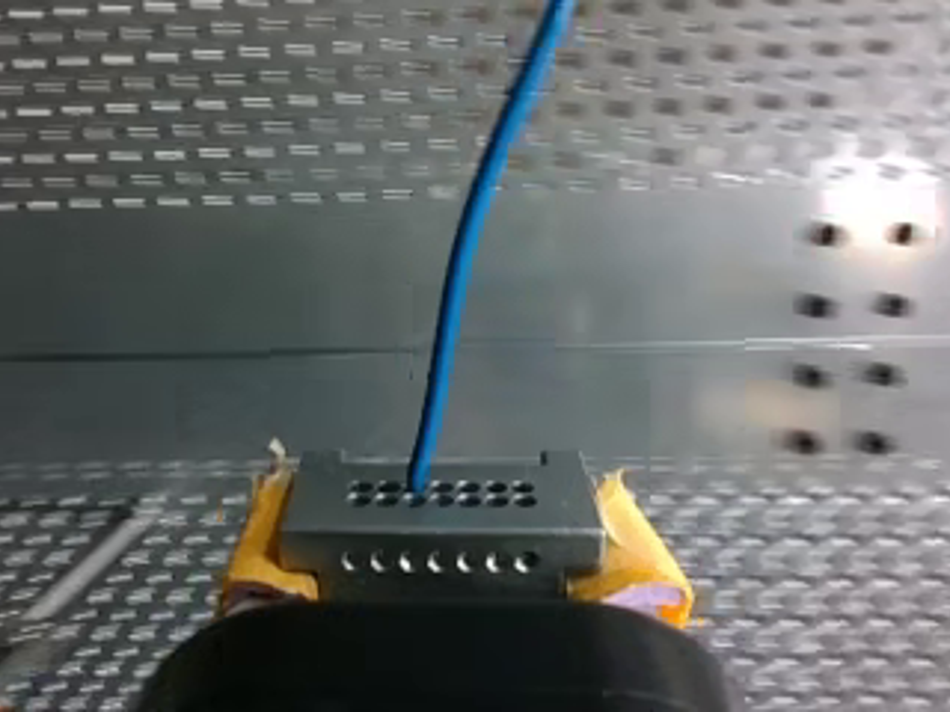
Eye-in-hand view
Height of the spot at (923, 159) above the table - 0 centimeters.
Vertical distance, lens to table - 39 centimeters.
